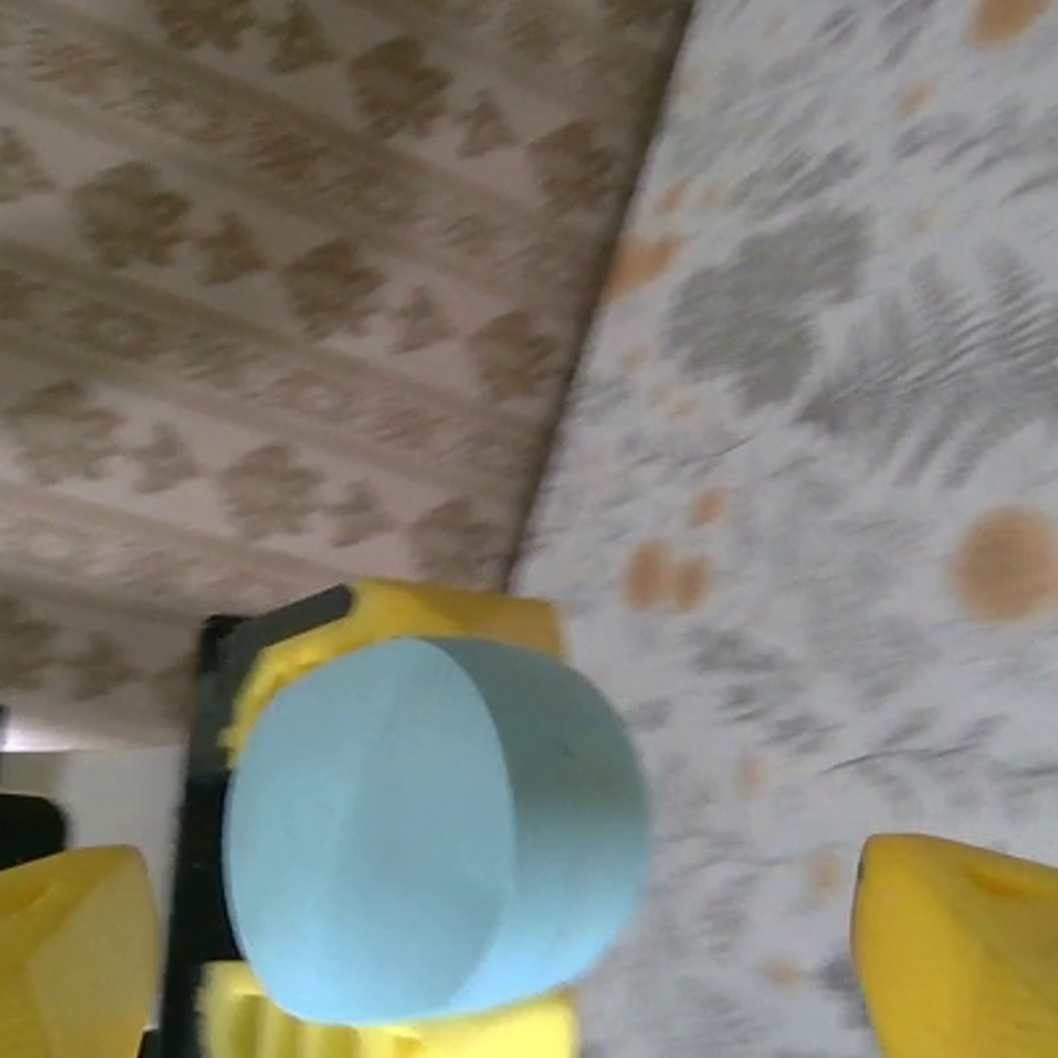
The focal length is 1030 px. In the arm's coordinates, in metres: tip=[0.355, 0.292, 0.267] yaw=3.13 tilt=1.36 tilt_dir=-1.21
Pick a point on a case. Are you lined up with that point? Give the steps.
Case: pixel (436, 829)
Where the gripper would land if it went straight down: (521, 893)
Error right in the image ~ -0.008 m
Error up in the image ~ 0.009 m
Image right, in the arm's axes = (cos(yaw), sin(yaw)) = (cos(3.13), sin(3.13)) = (-1.000, 0.012)
Image up, in the arm's axes = (-sin(yaw), cos(yaw)) = (-0.012, -1.000)
Move = error right * image right + error up * image up = -0.008 * (-1.000, 0.012) + 0.009 * (-0.012, -1.000) = (0.008, -0.009) m
Target = tip + move = (0.355, 0.292) + (0.008, -0.009) = (0.363, 0.283) m
Distance to move = sqrt(0.008**2 + (-0.009)**2) = 0.012 m
Lined up (within 0.02 m)? 0.012 < 0.02, so yes
